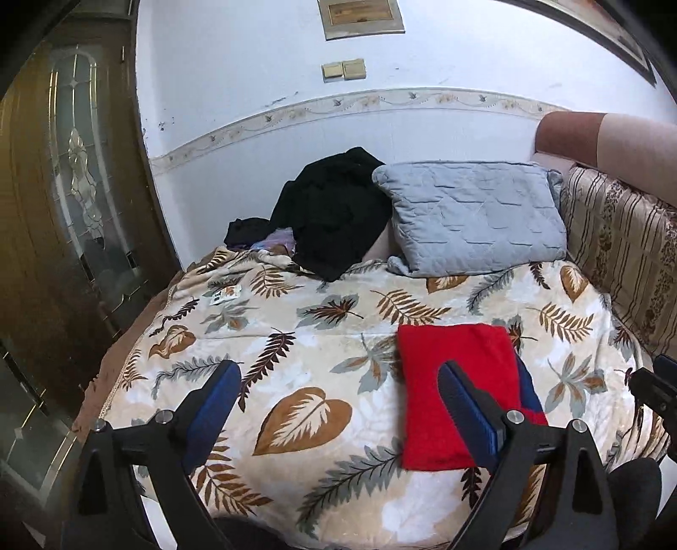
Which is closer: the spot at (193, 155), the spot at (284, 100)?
the spot at (284, 100)
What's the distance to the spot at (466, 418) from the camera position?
0.076 m
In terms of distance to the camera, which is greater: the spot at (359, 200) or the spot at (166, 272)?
the spot at (166, 272)
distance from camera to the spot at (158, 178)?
1.037 m
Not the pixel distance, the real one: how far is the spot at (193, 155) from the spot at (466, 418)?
1.409 m
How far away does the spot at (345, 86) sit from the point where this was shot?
0.799 m
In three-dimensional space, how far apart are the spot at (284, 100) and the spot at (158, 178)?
0.772 m
